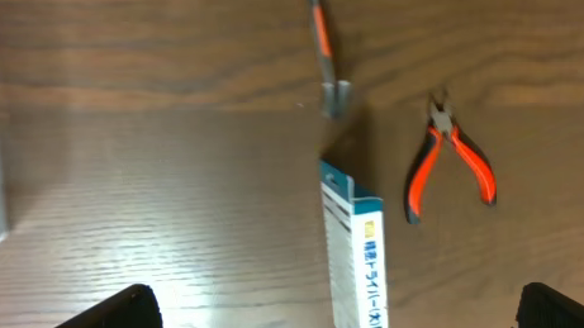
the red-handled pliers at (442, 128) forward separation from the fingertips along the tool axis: 246mm
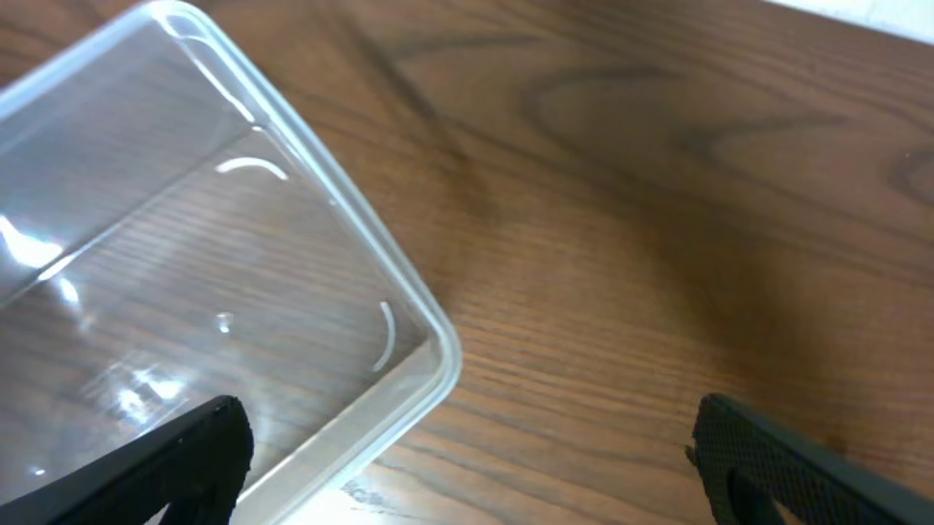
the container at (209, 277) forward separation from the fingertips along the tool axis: 163mm
